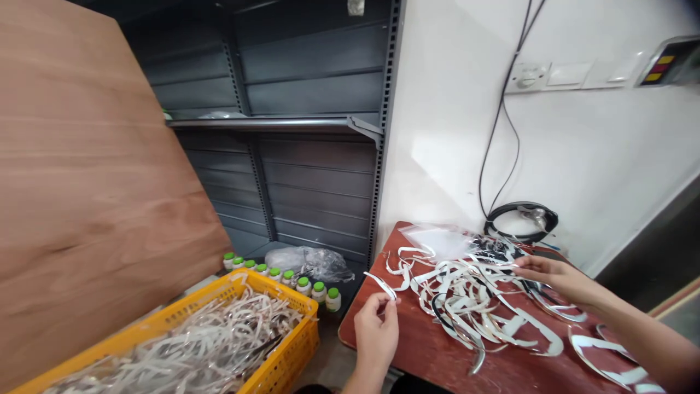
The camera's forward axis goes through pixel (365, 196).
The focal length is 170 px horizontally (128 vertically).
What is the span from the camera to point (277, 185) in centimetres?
99.9

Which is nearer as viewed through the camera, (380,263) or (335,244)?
(380,263)

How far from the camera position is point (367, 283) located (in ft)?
1.427

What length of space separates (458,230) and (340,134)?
2.253ft

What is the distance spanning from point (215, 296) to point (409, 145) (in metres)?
1.102

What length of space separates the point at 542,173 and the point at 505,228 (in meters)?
0.298

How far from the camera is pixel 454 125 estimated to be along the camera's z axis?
0.592 meters

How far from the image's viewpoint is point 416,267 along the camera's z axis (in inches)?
20.44

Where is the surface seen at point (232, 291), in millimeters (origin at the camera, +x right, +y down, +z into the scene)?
(-579, 547, 754)

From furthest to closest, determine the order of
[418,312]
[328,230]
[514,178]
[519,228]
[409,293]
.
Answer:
[328,230] → [519,228] → [514,178] → [409,293] → [418,312]

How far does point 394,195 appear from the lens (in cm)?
79.4

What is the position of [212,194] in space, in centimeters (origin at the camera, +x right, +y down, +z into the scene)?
(-105.6, -2.2, 119.8)

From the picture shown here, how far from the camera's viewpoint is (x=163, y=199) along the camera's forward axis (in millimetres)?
693

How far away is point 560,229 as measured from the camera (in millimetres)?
636

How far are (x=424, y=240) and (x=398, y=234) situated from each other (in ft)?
0.331

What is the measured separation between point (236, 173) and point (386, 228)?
0.959m

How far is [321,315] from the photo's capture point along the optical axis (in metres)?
0.801

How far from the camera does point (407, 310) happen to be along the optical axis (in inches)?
14.89

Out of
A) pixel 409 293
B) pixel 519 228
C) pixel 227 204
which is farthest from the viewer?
pixel 227 204

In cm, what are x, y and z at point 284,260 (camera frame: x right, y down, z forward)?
(-41.8, 43.6, 89.4)

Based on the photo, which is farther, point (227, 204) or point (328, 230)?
point (227, 204)

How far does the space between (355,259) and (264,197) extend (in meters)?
0.735

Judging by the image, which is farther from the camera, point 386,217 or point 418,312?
point 386,217
